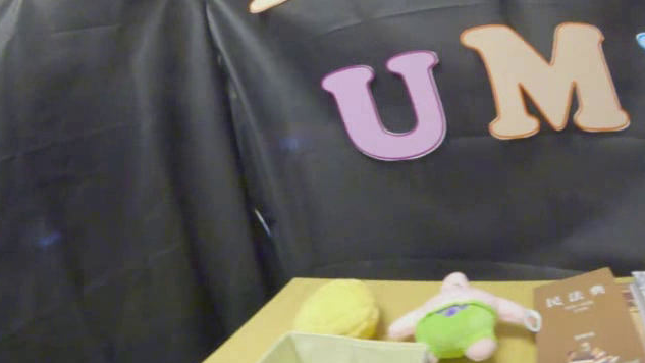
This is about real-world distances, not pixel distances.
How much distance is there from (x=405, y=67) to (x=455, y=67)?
0.13 m

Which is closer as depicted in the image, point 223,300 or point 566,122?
point 566,122

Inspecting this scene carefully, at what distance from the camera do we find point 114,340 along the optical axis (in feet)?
1.91

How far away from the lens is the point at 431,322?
43.3 centimetres

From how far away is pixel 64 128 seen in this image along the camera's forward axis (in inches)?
23.66

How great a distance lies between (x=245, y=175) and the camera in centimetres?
101.8

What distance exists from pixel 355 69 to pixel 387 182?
1.163ft

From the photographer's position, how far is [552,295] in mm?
475

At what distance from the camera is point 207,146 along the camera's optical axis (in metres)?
0.90

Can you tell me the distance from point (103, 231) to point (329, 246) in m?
0.65

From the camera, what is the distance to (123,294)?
64.1cm

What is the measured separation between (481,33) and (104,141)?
923 millimetres

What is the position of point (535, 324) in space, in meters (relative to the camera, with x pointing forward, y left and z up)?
(0.412, -0.350, -0.239)

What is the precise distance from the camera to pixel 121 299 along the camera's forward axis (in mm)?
633

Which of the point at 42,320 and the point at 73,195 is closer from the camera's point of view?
the point at 42,320

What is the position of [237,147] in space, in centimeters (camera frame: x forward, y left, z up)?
(100.1, 25.4, 12.7)

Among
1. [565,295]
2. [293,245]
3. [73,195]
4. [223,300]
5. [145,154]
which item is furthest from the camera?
[293,245]

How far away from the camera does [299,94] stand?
94.2 cm

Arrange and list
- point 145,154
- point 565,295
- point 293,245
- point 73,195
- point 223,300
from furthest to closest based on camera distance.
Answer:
point 293,245
point 223,300
point 145,154
point 73,195
point 565,295

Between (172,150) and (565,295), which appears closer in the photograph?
(565,295)

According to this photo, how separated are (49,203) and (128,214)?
20.8 centimetres

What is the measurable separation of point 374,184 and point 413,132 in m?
0.19

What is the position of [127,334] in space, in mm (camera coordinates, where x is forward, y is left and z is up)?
(612, 468, -384)
